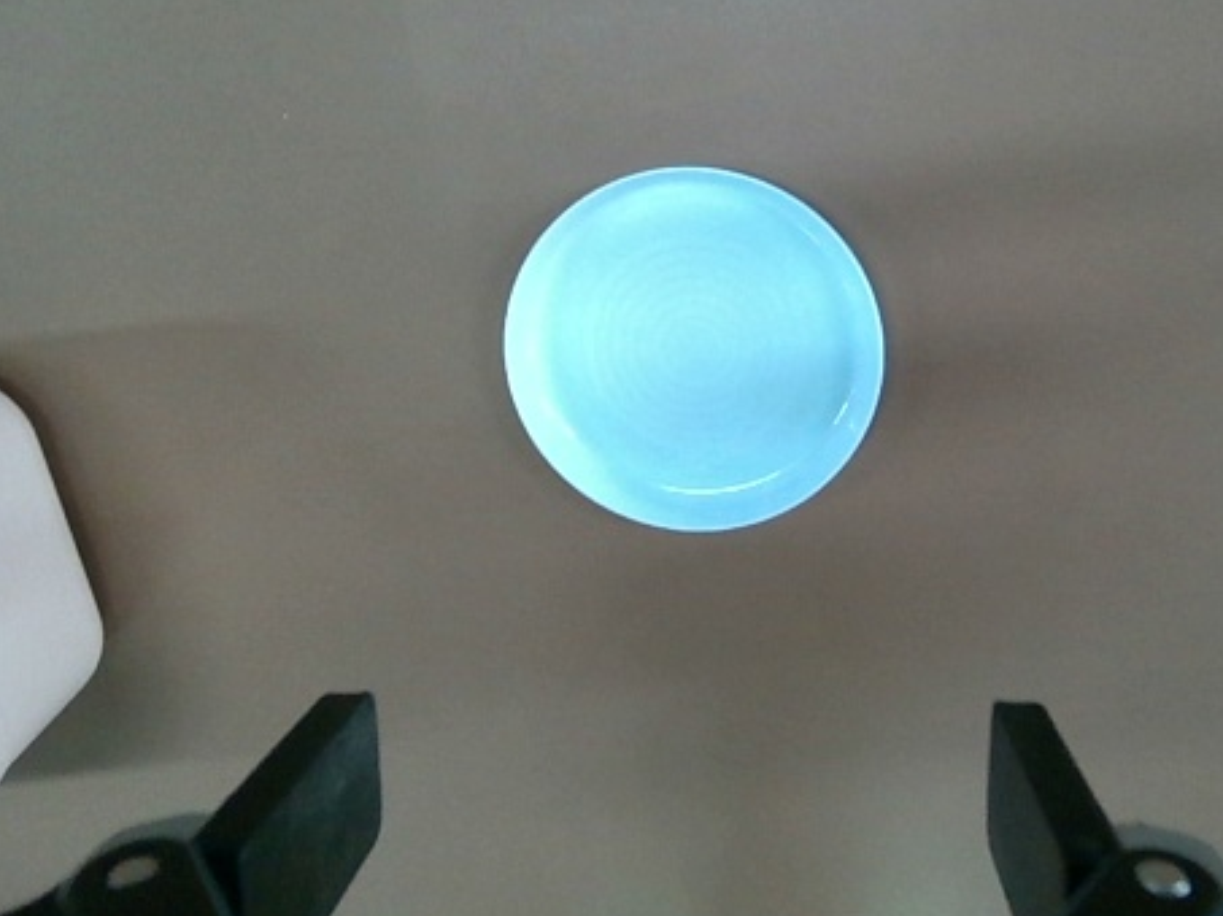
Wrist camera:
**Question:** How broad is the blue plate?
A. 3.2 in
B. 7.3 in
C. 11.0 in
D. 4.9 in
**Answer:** B. 7.3 in

